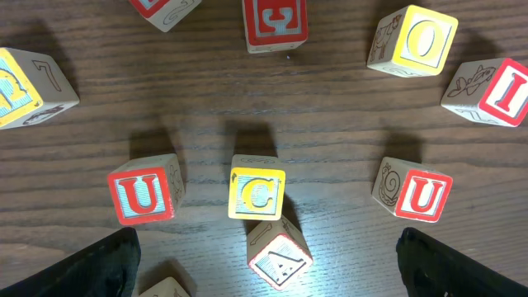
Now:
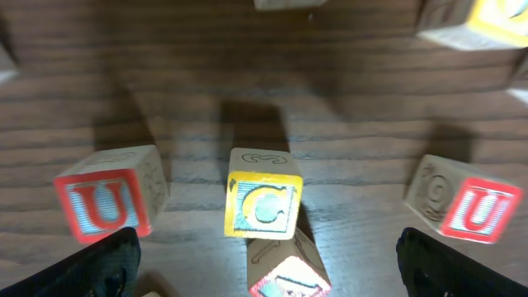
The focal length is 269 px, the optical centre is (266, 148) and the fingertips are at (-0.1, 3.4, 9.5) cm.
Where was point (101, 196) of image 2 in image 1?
[140, 188]
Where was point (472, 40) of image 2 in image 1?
[401, 70]
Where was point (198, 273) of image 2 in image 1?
[207, 259]
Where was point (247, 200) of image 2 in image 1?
[244, 189]
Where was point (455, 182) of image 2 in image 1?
[402, 174]
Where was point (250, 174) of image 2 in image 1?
[246, 169]
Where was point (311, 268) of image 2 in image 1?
[296, 245]
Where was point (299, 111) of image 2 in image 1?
[284, 126]
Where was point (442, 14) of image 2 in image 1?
[379, 53]
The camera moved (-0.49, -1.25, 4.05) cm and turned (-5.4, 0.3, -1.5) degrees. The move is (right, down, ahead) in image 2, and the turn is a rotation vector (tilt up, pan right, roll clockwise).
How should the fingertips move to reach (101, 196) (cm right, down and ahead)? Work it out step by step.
In image 1: (140, 188)
Lens distortion: small
With the camera's turn undone = (140, 188) rotated by (5.4, -0.3, 1.5) degrees = (139, 159)
Disparity in x = 139 − 101 = 38 px
Pixels from centre = 139 − 266 = -127 px
Depth = (focal length × move right − pixels from centre × move ahead) / disparity = (269 × (-0.49) − (-127) × 4.05) / 38 = (-131.81 − (-514.35)) / 38 = 382.54 / 38 = 10.1 cm
Right of the camera = (x − centre x) × depth / focal length = (101 − 266) × 10.1 / 269 = -6.2 cm
Down from the camera = (y − centre y) × depth / focal length = (196 − 148) × 10.1 / 269 = 1.8 cm
Offset = (right, down, depth) − fingertips = (-6.2, 1.8, 10.1) − (-0.1, 3.4, 9.5) = (-6.1, -1.6, 0.6) cm
Between the fingers? no
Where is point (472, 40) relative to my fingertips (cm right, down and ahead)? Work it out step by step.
In image 1: (401, 70)
Lens distortion: small
With the camera's turn undone = (401, 70) rotated by (5.4, -0.3, 1.5) degrees = (406, 46)
Disparity in x = 406 − 472 = -66 px
Pixels from centre = 406 − 266 = 140 px
Depth = (focal length × move right − pixels from centre × move ahead) / disparity = (269 × (-0.49) − 140 × 4.05) / (-66) = (-131.81 − 567) / (-66) = -698.81 / (-66) = 10.6 cm
Right of the camera = (x − centre x) × depth / focal length = (472 − 266) × 10.6 / 269 = 8.1 cm
Down from the camera = (y − centre y) × depth / focal length = (40 − 148) × 10.6 / 269 = -4.3 cm
Offset = (right, down, depth) − fingertips = (8.1, -4.3, 10.6) − (-0.1, 3.4, 9.5) = (8.2, -7.7, 1.1) cm
Between the fingers? no
